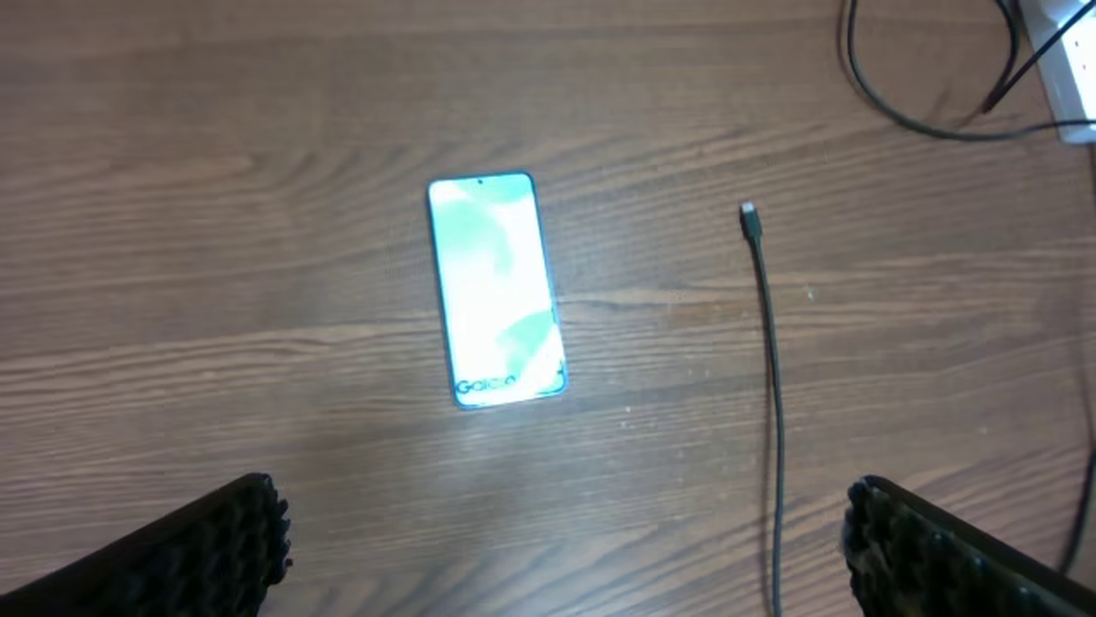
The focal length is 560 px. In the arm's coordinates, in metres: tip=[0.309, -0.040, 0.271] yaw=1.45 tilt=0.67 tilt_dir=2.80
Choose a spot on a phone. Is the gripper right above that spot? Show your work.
Phone: pixel (500, 316)
Going straight down, the gripper lands at: (474, 444)
Offset right in the image: about 0.014 m
Offset up in the image: about 0.083 m
Image right, in the arm's axes = (cos(yaw), sin(yaw)) = (cos(1.45), sin(1.45)) = (0.121, 0.993)
Image up, in the arm's axes = (-sin(yaw), cos(yaw)) = (-0.993, 0.121)
Move = offset right * image right + offset up * image up = 0.014 * (0.121, 0.993) + 0.083 * (-0.993, 0.121) = (-0.081, 0.024) m
Target = tip + move = (0.309, -0.040) + (-0.081, 0.024) = (0.228, -0.016) m
Distance to move = sqrt((-0.081)^2 + 0.024^2) = 0.084 m
Lined up (within 0.02 m)? 0.084 >= 0.02, so no
